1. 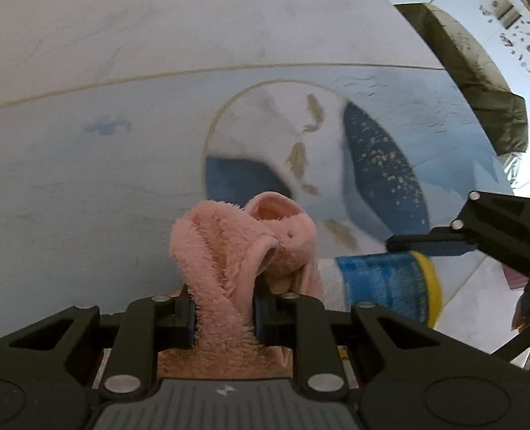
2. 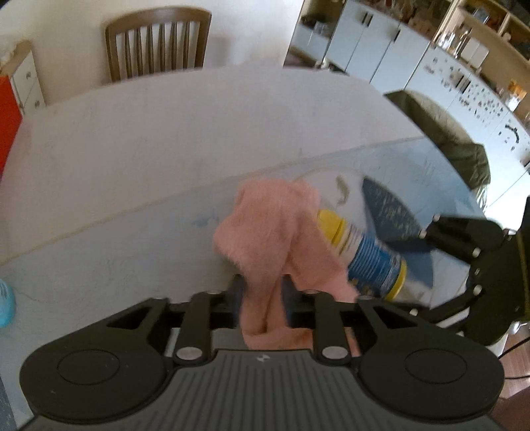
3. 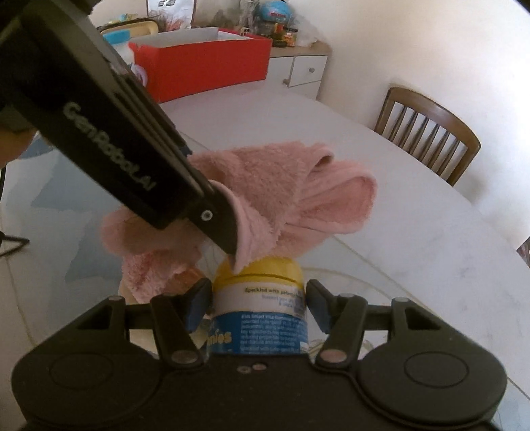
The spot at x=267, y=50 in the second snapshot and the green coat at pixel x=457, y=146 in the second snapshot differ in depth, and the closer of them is the green coat at pixel x=457, y=146 in the second snapshot.
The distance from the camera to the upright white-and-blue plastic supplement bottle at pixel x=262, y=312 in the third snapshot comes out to 110mm.
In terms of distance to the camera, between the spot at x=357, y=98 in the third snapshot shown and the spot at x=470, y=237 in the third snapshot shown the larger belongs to the spot at x=357, y=98 in the third snapshot shown.
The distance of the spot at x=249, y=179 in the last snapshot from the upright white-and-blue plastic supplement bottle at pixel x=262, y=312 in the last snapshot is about 65mm.
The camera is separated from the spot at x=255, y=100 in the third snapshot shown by 457mm.
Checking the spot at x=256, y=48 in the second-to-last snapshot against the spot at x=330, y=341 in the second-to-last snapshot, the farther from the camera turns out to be the spot at x=256, y=48 in the second-to-last snapshot.
